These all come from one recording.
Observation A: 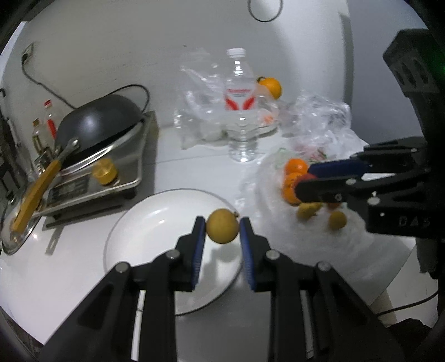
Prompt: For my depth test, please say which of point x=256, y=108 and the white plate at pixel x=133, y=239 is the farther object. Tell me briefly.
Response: Point x=256, y=108 is deeper.

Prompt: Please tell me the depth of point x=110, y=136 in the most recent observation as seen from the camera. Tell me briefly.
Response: Its depth is about 0.318 metres.

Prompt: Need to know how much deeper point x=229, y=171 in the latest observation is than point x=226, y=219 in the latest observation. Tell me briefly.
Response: About 0.221 metres further away.

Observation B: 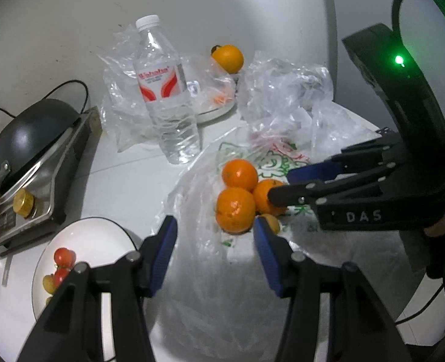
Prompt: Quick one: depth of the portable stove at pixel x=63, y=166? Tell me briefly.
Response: 0.228 metres.

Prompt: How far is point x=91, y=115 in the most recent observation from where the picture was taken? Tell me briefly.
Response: Its depth is about 0.437 metres.

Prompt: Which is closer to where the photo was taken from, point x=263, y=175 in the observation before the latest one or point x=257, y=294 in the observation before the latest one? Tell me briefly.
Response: Point x=257, y=294 in the observation before the latest one, I think.

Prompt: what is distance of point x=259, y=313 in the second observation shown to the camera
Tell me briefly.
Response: Depth: 0.126 metres.

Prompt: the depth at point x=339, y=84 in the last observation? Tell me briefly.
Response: About 0.482 metres from the camera.

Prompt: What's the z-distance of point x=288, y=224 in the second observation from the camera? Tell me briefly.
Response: Somewhere near 0.188 metres.

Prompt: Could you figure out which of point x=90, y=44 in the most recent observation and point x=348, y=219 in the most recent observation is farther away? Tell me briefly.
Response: My answer is point x=90, y=44 in the most recent observation.

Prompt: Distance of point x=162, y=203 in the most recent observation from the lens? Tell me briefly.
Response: 0.234 metres, roughly.

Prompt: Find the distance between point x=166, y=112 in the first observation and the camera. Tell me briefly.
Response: Estimated at 0.586 metres.

